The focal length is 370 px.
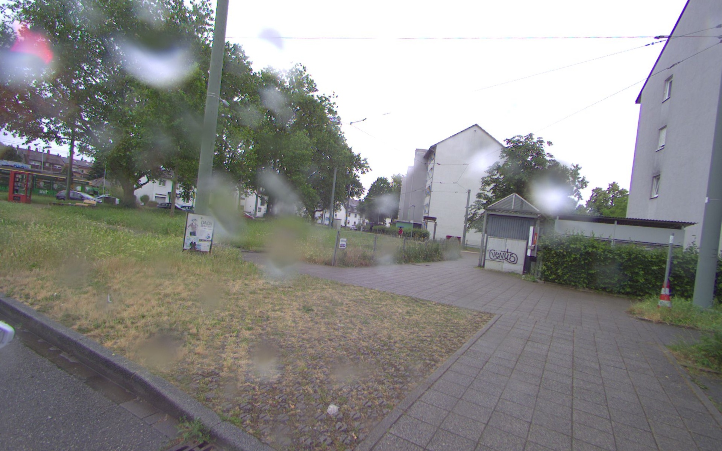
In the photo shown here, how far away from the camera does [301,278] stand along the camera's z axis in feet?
27.9

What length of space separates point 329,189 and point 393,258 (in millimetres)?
32902

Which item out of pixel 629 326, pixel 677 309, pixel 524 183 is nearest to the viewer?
pixel 629 326

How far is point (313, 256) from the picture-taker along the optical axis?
12334mm

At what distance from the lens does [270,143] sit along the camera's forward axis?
40284 millimetres

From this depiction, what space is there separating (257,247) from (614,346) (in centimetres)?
1239

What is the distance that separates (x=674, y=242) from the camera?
11.7 meters

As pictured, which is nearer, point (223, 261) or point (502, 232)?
point (223, 261)

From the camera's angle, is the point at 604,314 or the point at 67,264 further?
the point at 604,314

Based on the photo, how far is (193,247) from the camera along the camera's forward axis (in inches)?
357

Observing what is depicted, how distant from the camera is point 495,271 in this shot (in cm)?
1551

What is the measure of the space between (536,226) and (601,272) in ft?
15.0

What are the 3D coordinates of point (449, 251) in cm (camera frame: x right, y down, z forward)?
(500, 86, 2144)

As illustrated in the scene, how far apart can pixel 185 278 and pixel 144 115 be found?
17464 mm

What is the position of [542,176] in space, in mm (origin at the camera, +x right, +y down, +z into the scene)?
(19968, -6369, 41244)

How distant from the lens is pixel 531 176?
1513 inches

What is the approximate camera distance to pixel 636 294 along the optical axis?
445 inches

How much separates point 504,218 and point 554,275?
4196 millimetres

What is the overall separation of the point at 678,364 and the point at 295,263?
30.4 ft

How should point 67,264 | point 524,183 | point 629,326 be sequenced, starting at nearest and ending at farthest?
point 67,264 → point 629,326 → point 524,183

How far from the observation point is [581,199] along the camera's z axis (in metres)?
65.4

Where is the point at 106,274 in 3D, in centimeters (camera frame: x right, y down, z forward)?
(-446, 65, 645)

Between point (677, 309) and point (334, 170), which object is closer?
point (677, 309)
